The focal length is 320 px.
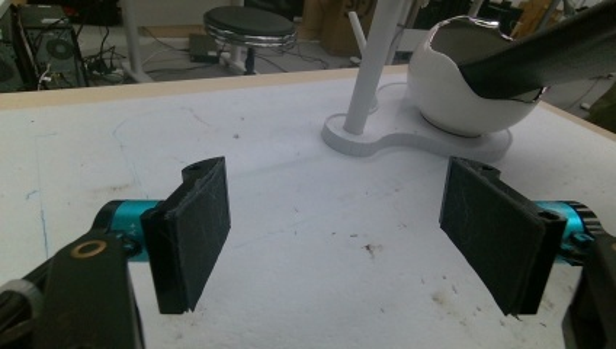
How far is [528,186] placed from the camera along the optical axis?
0.32 metres

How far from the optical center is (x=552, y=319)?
0.643 feet

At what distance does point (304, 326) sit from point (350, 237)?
7.3 cm

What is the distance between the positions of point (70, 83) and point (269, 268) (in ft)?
5.03

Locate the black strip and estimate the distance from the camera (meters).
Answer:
(536, 61), 0.236 meters

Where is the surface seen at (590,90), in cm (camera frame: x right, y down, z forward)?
(282.7, -83.9, 313.5)

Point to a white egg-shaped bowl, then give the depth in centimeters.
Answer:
[449, 101], 31.1 centimeters

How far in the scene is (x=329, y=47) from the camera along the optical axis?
2.59 meters

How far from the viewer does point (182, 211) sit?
2.75 inches

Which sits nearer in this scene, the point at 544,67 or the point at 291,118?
the point at 544,67

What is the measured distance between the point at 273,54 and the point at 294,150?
2.22 m

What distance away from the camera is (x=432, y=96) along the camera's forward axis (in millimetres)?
322

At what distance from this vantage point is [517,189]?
30.9 centimetres

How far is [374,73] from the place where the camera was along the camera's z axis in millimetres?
273

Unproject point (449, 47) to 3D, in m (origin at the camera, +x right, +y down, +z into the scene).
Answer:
(0.154, -0.138, 0.341)

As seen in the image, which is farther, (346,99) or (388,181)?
(346,99)

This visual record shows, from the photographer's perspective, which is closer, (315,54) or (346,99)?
(346,99)

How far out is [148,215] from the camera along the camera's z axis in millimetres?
68
